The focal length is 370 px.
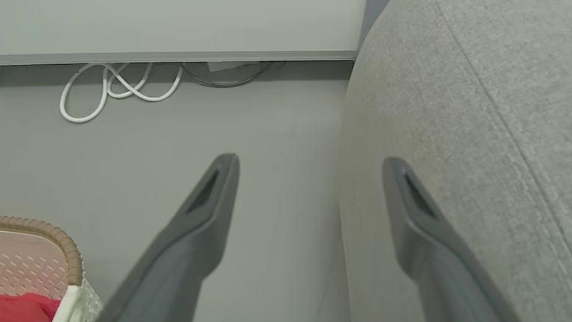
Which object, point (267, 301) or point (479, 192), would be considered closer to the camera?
point (479, 192)

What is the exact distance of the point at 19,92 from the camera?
2.170ft

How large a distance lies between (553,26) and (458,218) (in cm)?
11.8

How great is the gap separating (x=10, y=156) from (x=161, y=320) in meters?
0.642

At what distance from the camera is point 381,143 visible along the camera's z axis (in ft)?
0.774

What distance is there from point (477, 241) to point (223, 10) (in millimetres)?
524

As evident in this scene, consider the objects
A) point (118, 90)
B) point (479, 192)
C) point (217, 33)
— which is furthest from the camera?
point (118, 90)

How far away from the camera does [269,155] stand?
1.893 ft

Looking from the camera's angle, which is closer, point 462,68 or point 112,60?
point 462,68

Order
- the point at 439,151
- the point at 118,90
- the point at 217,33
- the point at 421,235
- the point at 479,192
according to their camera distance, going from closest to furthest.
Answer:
the point at 421,235, the point at 479,192, the point at 439,151, the point at 217,33, the point at 118,90

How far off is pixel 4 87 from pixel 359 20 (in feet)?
2.090

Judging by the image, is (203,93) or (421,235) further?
(203,93)

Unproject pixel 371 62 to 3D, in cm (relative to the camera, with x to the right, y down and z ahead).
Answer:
(6.7, -7.8, 28.1)

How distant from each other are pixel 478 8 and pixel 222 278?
39.2cm

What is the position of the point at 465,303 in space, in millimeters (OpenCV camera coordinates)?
(33, 26, 64)

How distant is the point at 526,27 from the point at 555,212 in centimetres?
11.3

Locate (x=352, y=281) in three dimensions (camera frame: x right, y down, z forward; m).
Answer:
(0.056, 0.100, 0.302)

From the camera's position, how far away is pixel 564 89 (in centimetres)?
14.8

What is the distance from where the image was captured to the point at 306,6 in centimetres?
55.9

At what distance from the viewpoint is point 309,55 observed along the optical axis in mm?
631

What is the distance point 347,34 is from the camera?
1.974 ft

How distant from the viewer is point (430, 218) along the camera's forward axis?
80mm

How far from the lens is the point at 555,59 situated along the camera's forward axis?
16.0 centimetres
